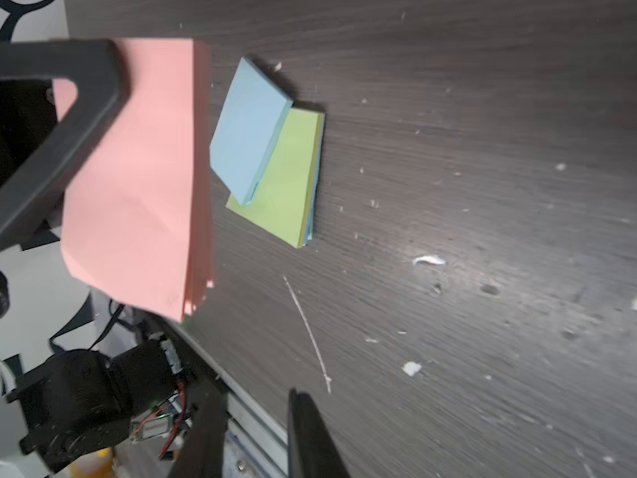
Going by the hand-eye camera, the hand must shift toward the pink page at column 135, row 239 up.
